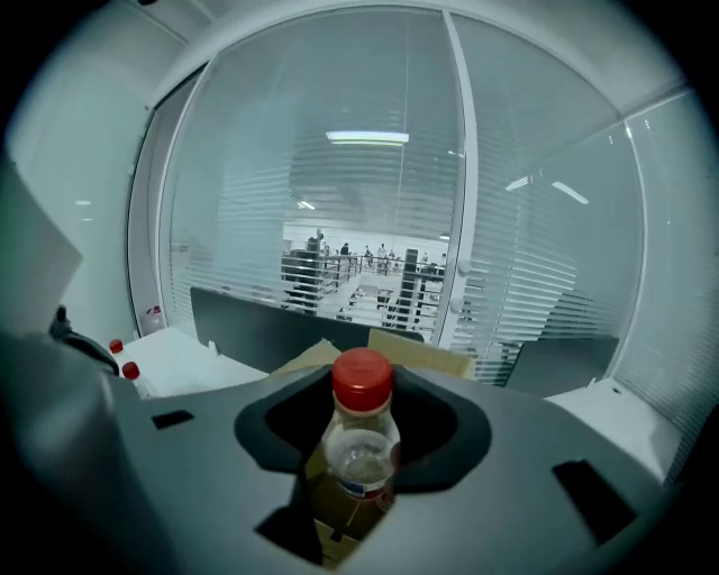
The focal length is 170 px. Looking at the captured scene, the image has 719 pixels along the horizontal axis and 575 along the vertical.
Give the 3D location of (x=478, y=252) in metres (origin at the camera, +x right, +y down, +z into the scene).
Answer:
(0.288, -0.072, 0.366)

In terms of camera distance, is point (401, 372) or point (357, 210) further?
point (357, 210)

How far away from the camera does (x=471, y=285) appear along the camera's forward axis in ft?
1.241

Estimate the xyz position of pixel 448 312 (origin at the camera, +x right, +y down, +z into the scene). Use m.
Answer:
(0.220, 0.079, 0.393)

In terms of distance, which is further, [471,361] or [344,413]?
[471,361]

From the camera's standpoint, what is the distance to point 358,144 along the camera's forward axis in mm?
385

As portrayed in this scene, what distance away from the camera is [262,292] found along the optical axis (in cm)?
52.1

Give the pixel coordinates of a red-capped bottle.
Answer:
[361, 444]

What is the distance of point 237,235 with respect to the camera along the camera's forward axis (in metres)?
0.498

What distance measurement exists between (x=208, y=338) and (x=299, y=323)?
0.437 m

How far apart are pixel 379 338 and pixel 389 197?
0.339 meters

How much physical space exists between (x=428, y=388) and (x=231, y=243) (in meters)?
0.678

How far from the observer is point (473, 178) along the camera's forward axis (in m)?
0.326

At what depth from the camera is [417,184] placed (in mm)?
384

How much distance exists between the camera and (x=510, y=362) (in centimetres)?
38.2

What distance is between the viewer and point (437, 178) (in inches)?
14.59

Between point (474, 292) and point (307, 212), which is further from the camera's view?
point (307, 212)

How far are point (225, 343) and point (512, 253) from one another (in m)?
0.938
